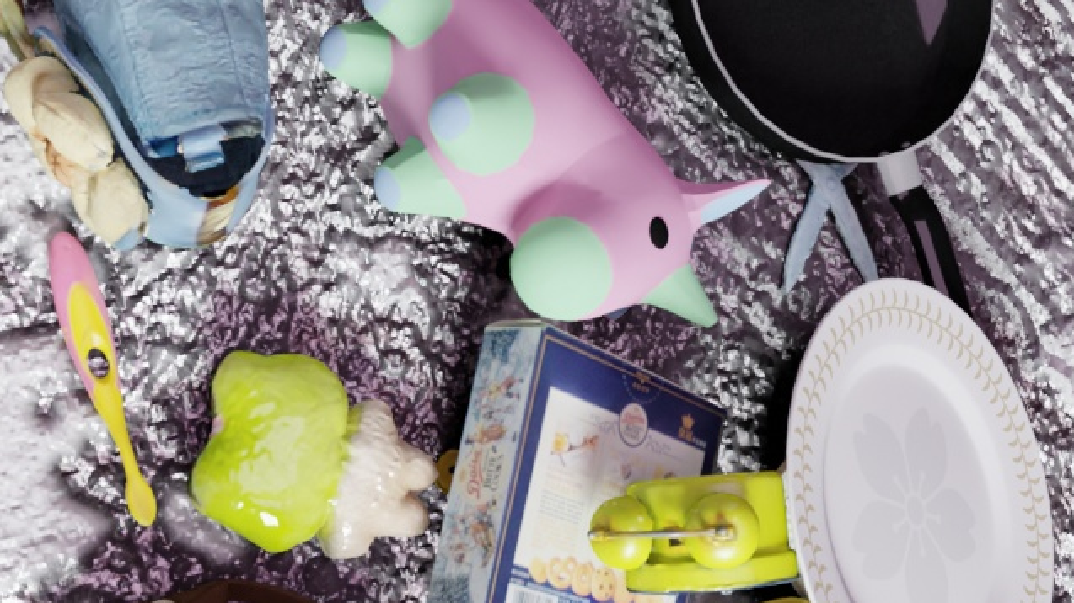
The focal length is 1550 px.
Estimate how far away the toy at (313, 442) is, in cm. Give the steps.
Endpoints: (191, 472), (438, 472)
Real span ~ 11.5 cm
Span in pixels = 438 - 191 = 247 px
Depth = focal length * real span / span in pixels = 1550 * 11.5 / 247 = 72.2 cm
